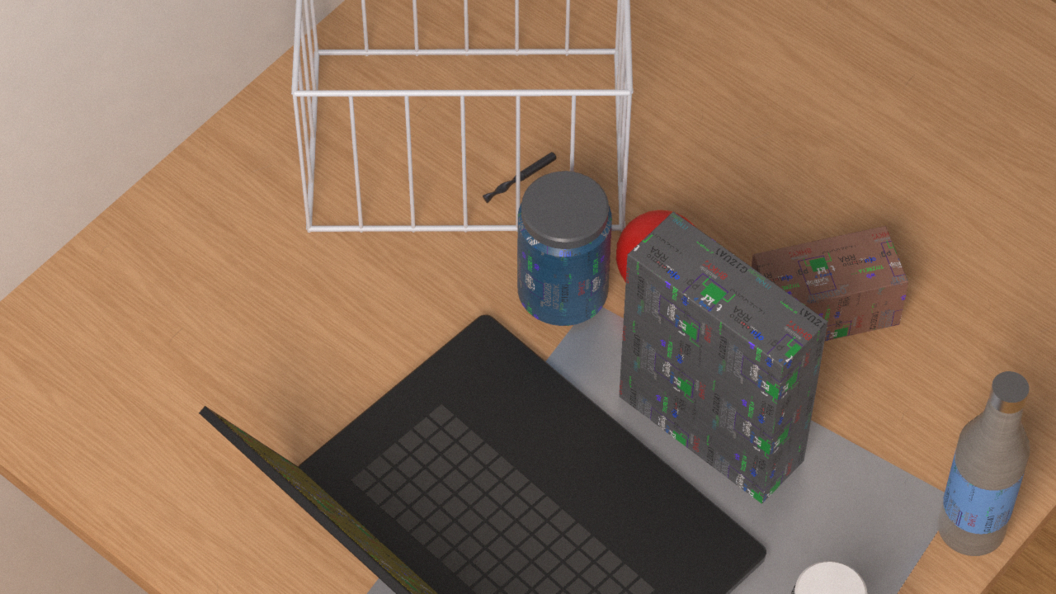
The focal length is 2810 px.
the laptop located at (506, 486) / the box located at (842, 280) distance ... 0.36 m
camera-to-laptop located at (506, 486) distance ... 2.47 m
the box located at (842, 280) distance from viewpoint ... 2.52 m
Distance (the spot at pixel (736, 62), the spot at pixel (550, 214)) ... 0.37 m
